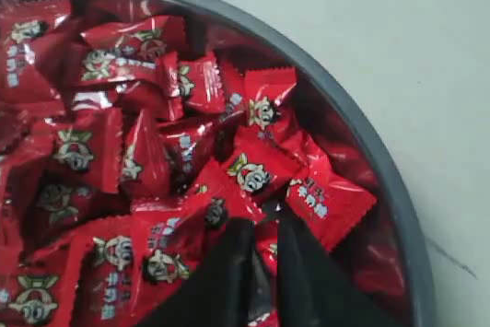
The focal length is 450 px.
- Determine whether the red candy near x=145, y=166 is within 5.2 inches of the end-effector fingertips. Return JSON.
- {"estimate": true}
